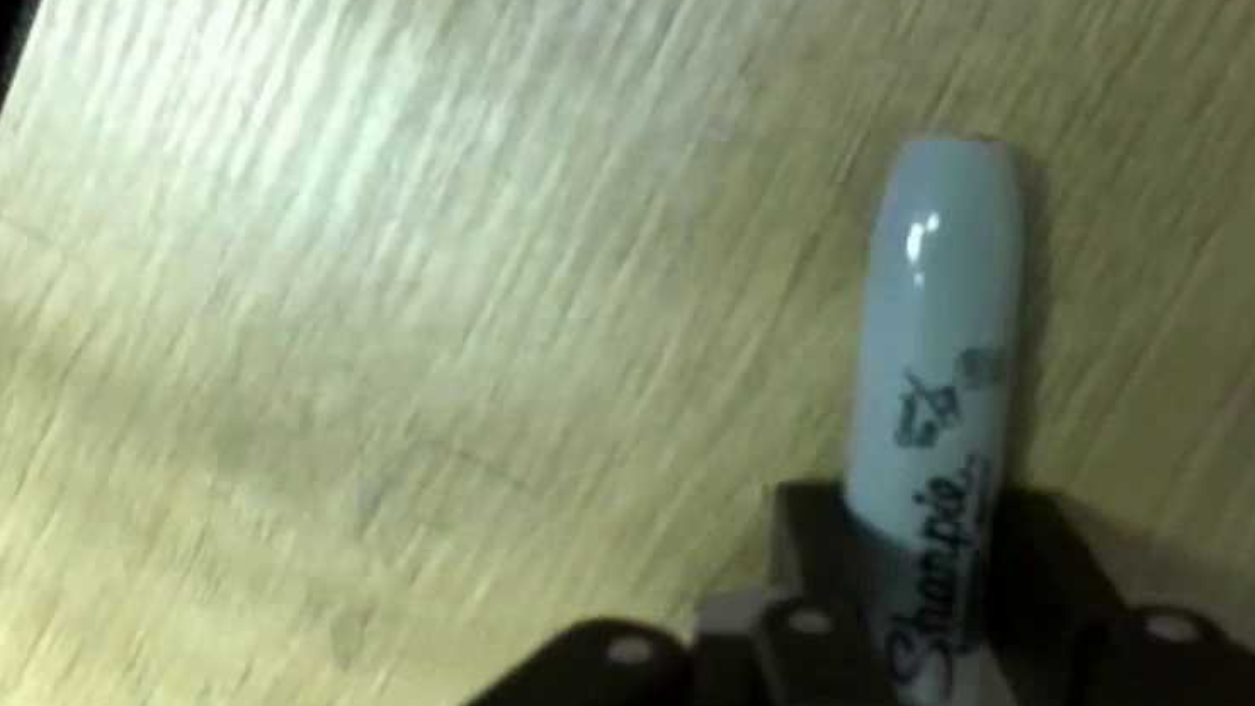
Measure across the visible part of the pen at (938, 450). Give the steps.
Physical size ≈ 2.0 cm
Edges: (847, 440), (1005, 458)
Apparent size = √((1005 - 847)² + (458 - 440)²) = 159 px
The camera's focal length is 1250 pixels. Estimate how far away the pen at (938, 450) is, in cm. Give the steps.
Distance from the camera = focal length · physical size / apparent size = 1250 · 2.0 / 159 = 15.7 cm
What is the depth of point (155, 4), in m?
0.171
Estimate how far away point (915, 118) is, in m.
0.164
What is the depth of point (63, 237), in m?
0.180
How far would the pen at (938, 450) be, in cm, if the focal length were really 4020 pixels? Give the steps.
Distance from the camera = focal length · physical size / apparent size = 4020 · 2.0 / 159 = 50.6 cm
